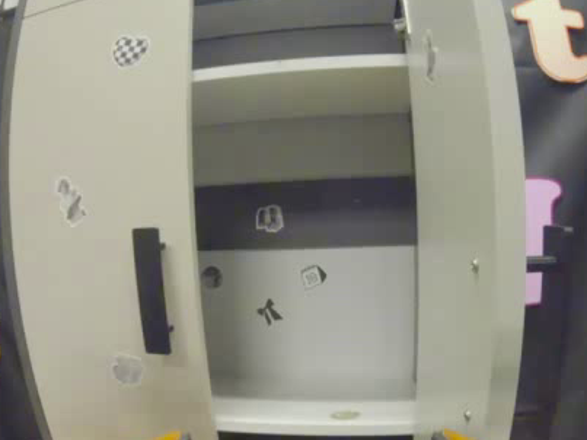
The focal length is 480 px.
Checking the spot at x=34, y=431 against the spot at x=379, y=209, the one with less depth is the spot at x=379, y=209.
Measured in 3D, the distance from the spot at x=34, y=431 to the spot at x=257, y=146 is 102.8 cm.
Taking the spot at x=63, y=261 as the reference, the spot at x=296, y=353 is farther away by 34.2 cm.
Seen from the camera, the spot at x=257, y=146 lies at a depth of 81.6 cm.
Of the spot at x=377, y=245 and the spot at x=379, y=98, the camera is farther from the spot at x=377, y=245.
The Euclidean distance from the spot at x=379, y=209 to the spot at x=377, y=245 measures 7.3 cm.
